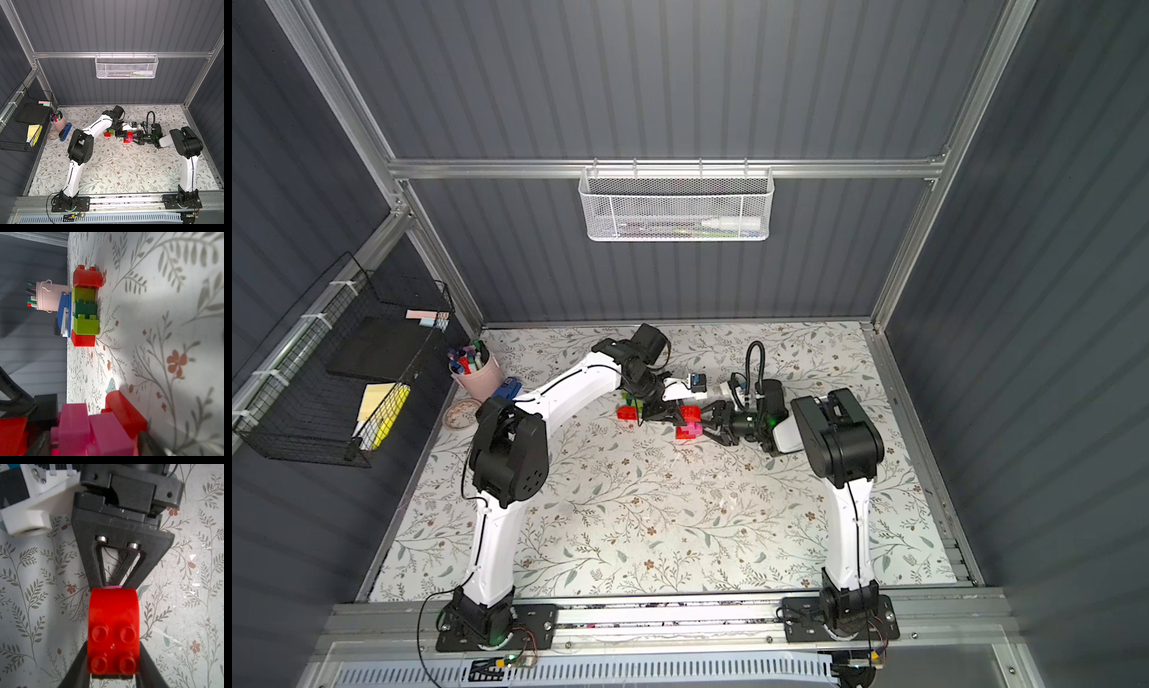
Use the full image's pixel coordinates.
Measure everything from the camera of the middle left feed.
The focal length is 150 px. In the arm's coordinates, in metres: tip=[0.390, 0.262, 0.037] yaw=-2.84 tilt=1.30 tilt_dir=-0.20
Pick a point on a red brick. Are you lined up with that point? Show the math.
Red brick: pixel (126, 416)
Where the gripper would land if it went straight down: (98, 439)
Error right in the image: about -0.004 m
Error up in the image: about 0.012 m
Image right, in the arm's axes = (cos(yaw), sin(yaw)) = (cos(-2.84), sin(-2.84)) = (-0.955, -0.297)
Image up, in the arm's axes = (-sin(yaw), cos(yaw)) = (0.297, -0.955)
Move = error right * image right + error up * image up = -0.004 * (-0.955, -0.297) + 0.012 * (0.297, -0.955) = (0.007, -0.010) m
Target = tip + move = (0.390, 0.262) + (0.007, -0.010) = (0.397, 0.252) m
Distance to move = sqrt(0.007^2 + (-0.010)^2) = 0.012 m
Lined up (within 0.02 m)? 0.012 < 0.02, so yes
